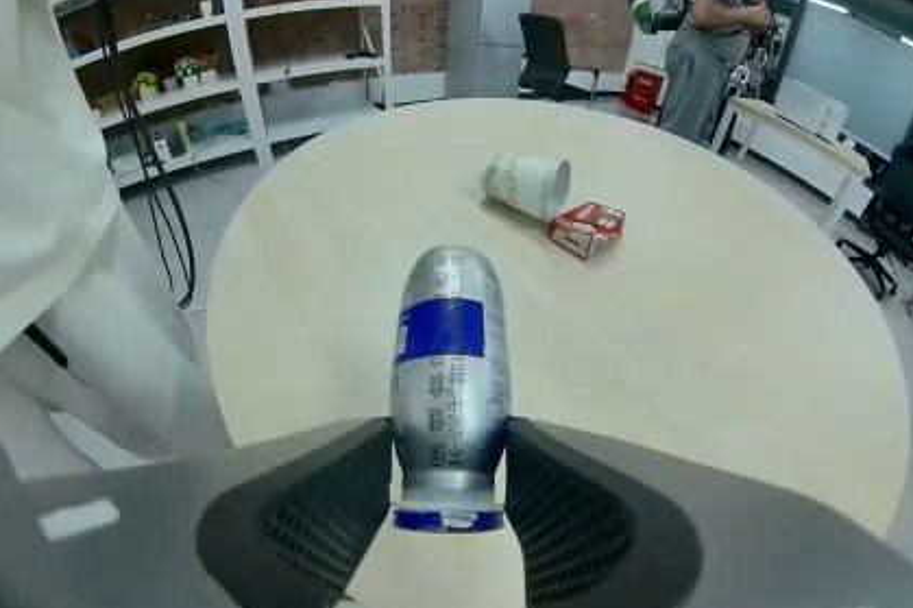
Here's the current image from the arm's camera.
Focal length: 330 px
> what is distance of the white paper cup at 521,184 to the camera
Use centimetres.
Roughly 35.5 centimetres
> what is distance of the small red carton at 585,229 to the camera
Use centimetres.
Roughly 34.0 centimetres
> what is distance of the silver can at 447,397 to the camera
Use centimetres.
Roughly 10.9 centimetres
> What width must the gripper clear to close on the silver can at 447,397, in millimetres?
Roughly 43 millimetres
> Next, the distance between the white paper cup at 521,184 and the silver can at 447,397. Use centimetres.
Roughly 29.1 centimetres
